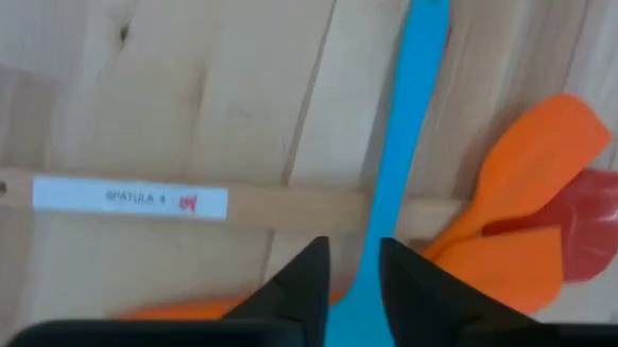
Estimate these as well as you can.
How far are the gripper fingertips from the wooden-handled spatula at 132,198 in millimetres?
92
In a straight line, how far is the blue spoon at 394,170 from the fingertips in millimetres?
55
